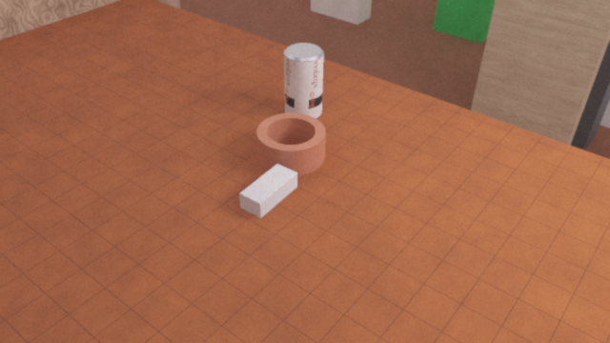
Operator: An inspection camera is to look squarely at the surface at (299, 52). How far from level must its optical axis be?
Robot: 89°.
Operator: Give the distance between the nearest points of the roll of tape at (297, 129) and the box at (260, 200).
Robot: 7 mm.
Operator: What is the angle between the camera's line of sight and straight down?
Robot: 52°.
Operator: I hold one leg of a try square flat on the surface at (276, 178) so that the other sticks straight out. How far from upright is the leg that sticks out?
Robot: 0°.
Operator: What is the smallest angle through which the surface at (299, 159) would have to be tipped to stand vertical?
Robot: 0°.
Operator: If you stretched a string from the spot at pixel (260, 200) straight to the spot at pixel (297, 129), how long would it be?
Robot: 185 mm.
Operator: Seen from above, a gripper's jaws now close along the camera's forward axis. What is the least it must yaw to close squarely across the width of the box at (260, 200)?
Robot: 54°.
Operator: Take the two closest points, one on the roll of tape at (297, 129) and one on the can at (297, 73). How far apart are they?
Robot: 46 mm.
